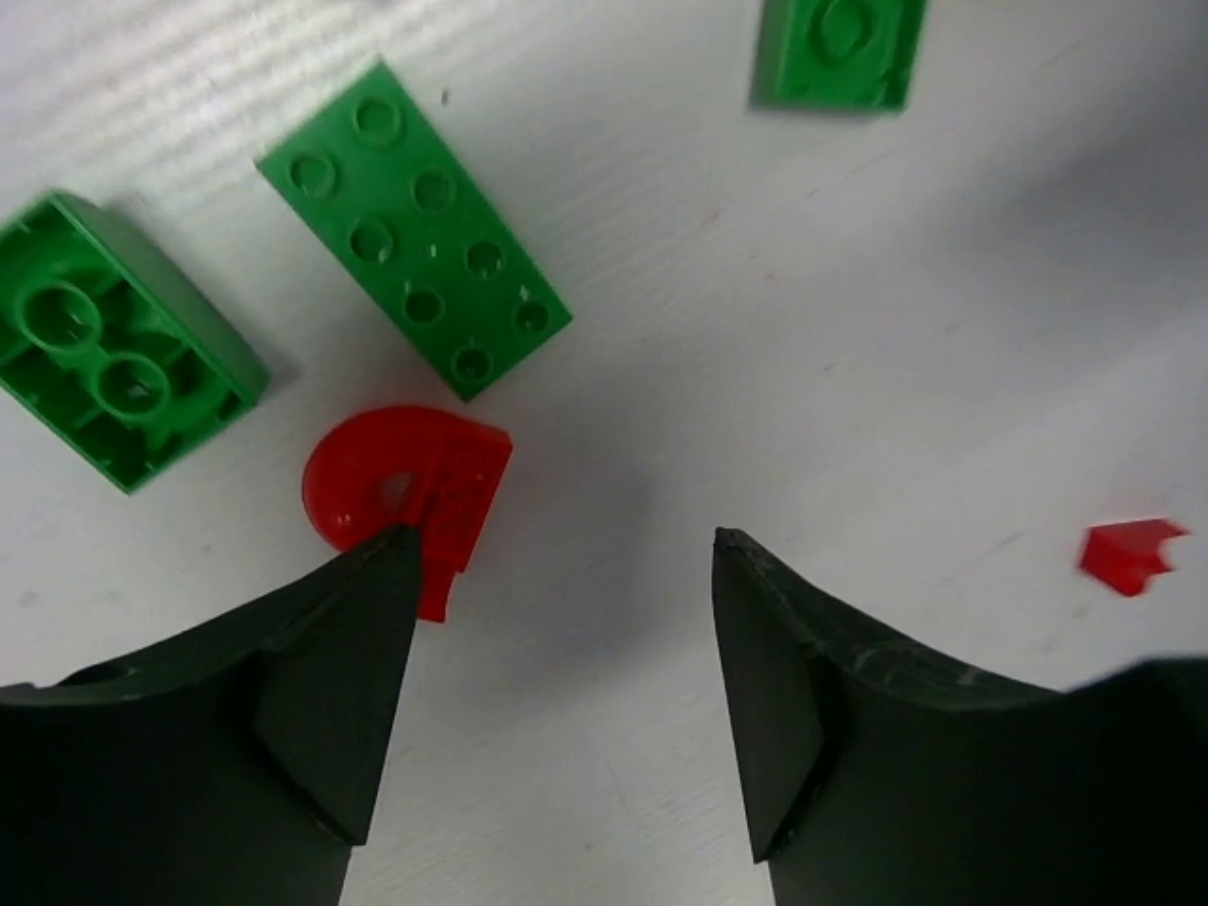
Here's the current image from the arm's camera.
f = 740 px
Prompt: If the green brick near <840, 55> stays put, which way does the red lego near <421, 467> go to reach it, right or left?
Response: Right

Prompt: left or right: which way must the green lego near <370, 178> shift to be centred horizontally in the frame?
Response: Right

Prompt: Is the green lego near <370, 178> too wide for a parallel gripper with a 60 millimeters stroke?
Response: No

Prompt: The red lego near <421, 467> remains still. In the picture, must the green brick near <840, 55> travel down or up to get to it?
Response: Down

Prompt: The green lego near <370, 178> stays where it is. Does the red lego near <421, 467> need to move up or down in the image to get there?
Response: Up

